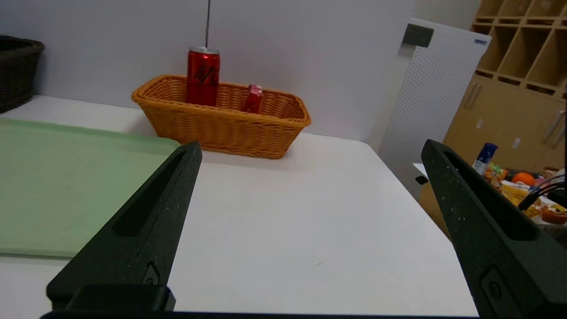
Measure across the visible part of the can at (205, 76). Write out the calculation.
Physical size ≈ 5.3 cm
Edge pixels: (187, 75), (218, 77)
Apparent size = sqrt((218 - 187)^2 + (77 - 75)^2) = 31 px
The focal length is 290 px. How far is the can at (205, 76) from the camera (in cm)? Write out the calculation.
Distance = focal length * physical size / apparent size = 290 * 5.3 / 31 = 49.6 cm
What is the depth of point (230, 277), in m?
0.266
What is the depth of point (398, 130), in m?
1.415
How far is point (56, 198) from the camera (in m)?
0.318
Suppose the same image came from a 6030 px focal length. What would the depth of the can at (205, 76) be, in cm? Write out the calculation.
Distance = focal length * physical size / apparent size = 6030 * 5.3 / 31 = 1030.9 cm
